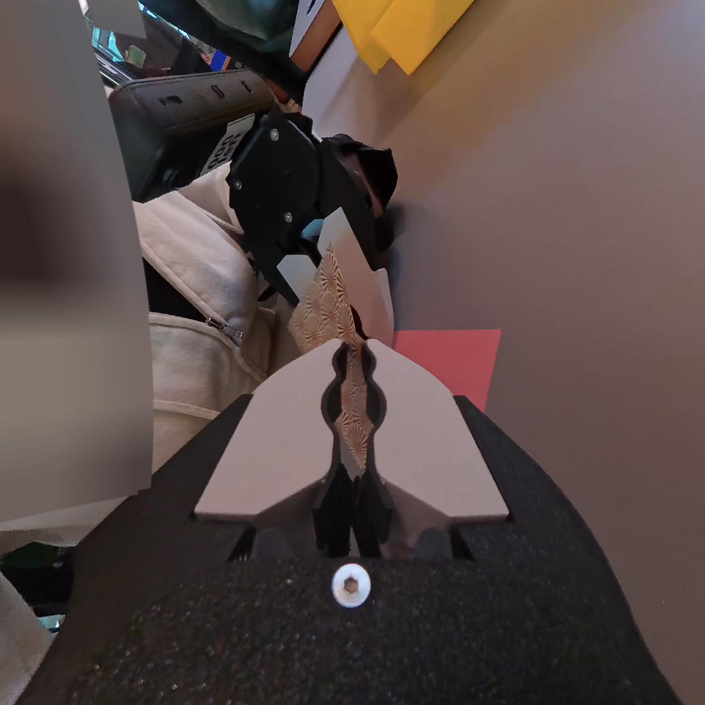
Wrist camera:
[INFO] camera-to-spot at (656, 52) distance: 148 millimeters
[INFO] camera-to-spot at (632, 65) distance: 155 millimeters
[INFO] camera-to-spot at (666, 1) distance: 153 millimeters
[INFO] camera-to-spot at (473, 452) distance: 77 millimeters
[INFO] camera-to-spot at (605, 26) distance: 172 millimeters
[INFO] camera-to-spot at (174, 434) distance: 238 millimeters
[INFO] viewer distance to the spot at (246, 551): 59 millimeters
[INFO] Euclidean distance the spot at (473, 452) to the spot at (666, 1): 233 millimeters
